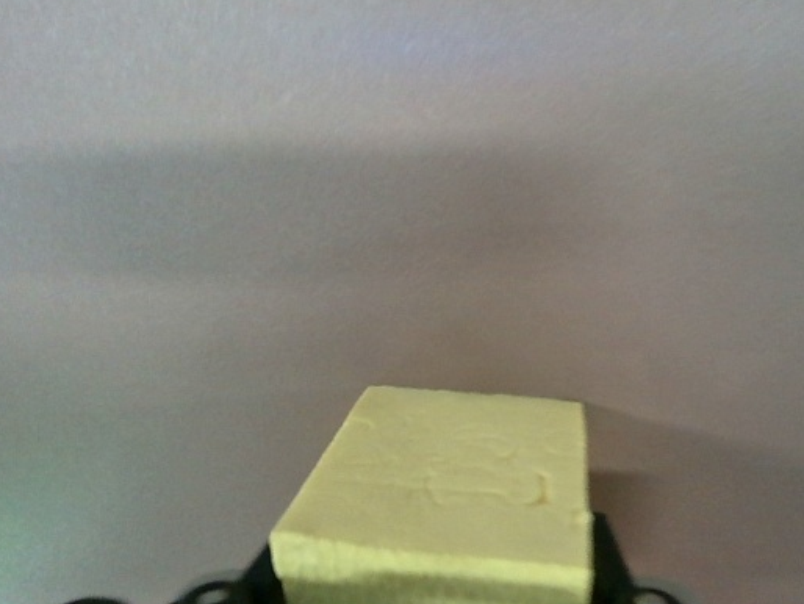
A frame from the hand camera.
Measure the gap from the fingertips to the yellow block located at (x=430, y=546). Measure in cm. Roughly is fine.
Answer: The straight-line distance between the gripper tips and the yellow block located at (x=430, y=546) is 6 cm.
